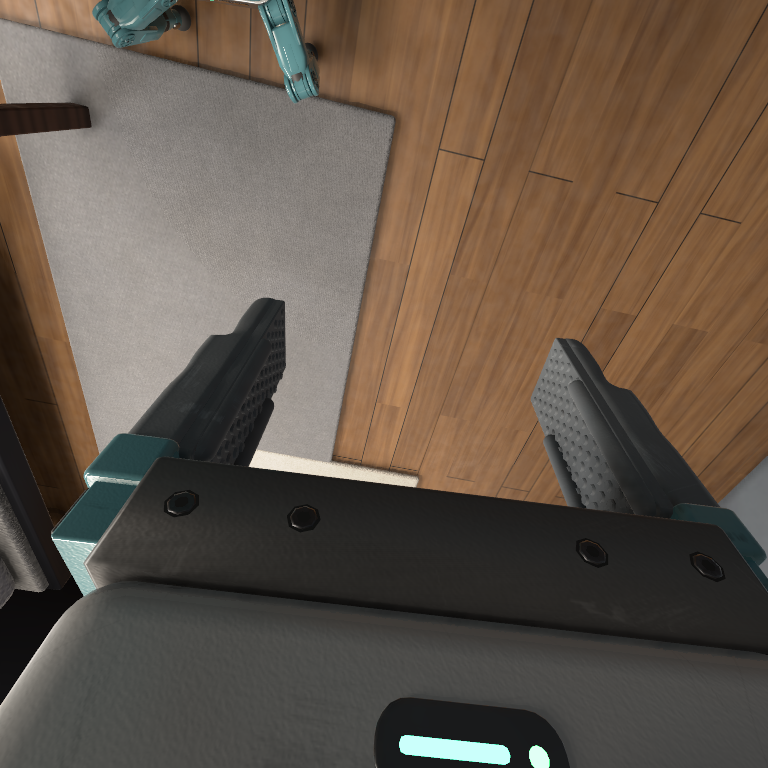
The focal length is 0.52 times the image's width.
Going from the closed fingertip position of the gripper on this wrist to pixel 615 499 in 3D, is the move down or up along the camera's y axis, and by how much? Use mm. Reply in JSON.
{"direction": "down", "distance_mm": 40}

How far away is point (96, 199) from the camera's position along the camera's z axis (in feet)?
4.04

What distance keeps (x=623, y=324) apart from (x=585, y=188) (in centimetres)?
48.5

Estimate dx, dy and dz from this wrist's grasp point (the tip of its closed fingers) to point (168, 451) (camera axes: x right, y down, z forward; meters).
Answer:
(-0.053, 0.025, -0.073)

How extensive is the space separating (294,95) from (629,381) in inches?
55.66

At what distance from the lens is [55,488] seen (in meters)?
2.05

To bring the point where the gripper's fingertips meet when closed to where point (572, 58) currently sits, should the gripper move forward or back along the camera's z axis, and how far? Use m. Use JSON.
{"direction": "forward", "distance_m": 0.861}

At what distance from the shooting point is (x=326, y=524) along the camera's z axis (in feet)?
0.20

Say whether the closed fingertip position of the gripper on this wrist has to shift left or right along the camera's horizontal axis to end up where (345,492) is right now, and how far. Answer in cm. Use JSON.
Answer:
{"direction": "left", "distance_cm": 1.7}

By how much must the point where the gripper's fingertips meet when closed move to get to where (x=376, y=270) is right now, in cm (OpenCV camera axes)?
(-3.6, -35.6, 118.9)

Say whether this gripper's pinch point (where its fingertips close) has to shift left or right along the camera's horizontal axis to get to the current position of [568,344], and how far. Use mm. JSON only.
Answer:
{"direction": "right", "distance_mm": 52}

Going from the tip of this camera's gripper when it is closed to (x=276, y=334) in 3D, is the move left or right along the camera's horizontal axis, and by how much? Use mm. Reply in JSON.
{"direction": "left", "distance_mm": 47}

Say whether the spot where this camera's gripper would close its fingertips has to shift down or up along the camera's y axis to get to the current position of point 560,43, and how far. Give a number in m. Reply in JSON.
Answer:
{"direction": "up", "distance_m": 0.810}

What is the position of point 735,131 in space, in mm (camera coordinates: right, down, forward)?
(918, -659, 1082)

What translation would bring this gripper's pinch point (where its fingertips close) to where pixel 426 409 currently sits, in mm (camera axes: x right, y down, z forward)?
(158, 114, 1502)

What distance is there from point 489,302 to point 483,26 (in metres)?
0.71

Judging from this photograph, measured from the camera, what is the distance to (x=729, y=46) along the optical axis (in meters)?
0.99

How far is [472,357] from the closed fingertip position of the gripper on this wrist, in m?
1.39

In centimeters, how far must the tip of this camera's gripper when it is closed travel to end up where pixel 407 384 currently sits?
144.0

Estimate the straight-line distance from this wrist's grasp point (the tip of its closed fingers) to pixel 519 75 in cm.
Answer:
121.3
